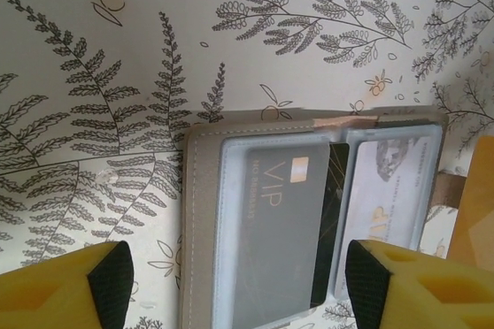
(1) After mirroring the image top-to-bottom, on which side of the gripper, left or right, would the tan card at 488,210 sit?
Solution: Right.
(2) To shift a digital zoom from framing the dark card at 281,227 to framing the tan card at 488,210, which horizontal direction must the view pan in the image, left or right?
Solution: Right.
